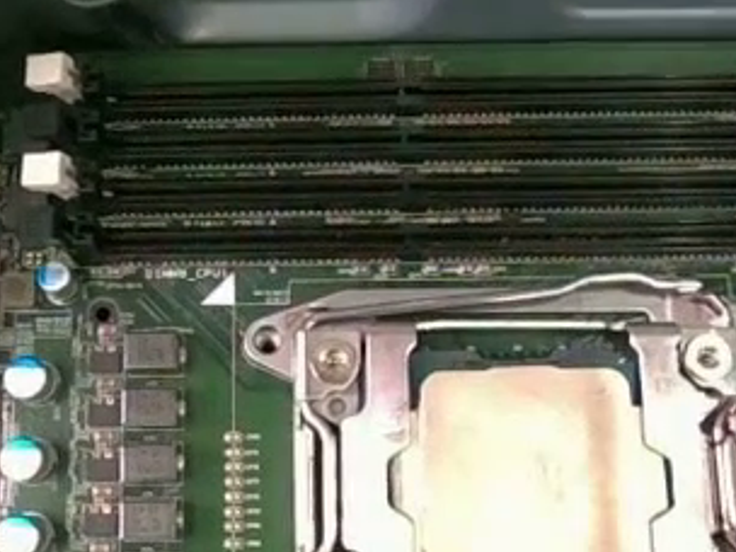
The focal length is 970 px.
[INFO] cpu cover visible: yes
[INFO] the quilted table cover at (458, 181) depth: not in this picture
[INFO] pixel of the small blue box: not visible
